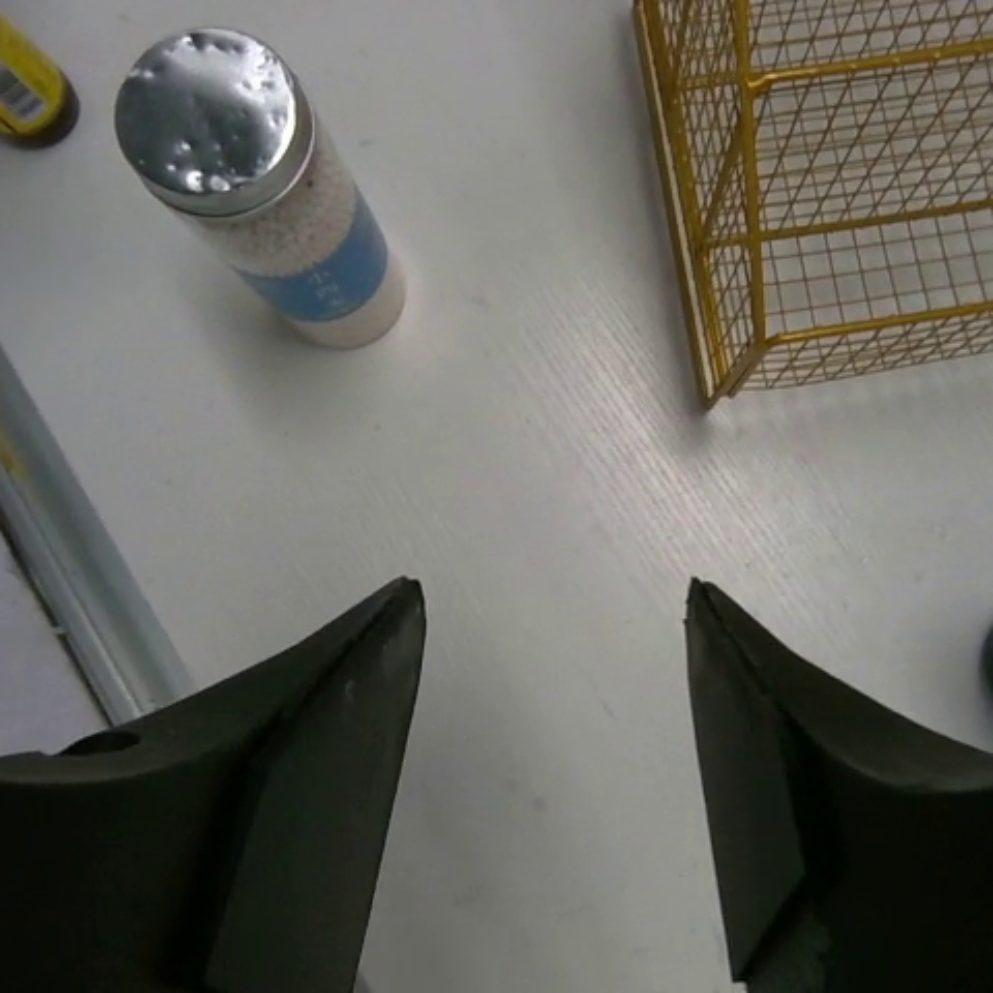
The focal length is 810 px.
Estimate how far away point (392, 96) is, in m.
0.405
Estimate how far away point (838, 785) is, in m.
0.063
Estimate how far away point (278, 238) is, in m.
0.279
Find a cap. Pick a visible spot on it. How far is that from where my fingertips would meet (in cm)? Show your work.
Where the fingertips would meet: at (553, 599), depth ≈ 14.9 cm
Cap: at (212, 112), depth ≈ 24.5 cm
Ahead = object depth − fingertip depth = 24.5 − 14.9 = 9.6 cm
Right of the fingertips ≈ -10.9 cm
Down from the fingertips ≈ -13.8 cm
Straight-line distance = √(ahead² + right² + down²) = √(9.6² + (-10.9)² + (-13.8)²) = 20.0 cm
